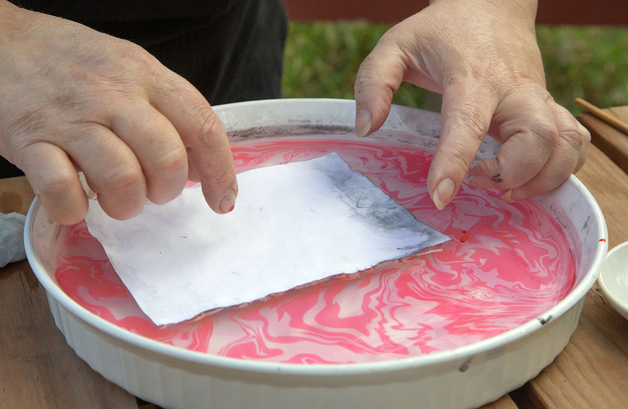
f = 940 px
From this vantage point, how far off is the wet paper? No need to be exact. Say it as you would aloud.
fifty centimetres
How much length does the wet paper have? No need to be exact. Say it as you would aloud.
eighteen centimetres
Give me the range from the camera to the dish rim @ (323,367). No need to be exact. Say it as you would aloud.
thirty-nine centimetres
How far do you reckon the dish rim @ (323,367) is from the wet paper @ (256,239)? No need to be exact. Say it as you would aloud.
thirteen centimetres
